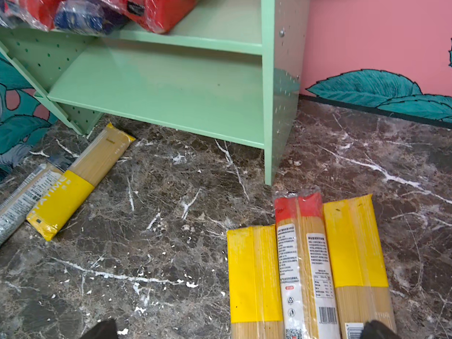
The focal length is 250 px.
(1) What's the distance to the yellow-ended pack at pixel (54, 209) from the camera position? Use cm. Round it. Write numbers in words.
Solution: fifty centimetres
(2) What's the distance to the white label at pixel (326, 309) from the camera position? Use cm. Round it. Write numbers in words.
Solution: thirty-five centimetres
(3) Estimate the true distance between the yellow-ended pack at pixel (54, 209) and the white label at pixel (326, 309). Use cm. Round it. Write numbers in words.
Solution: fifty-four centimetres
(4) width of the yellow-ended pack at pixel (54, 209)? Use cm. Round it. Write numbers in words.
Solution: seven centimetres
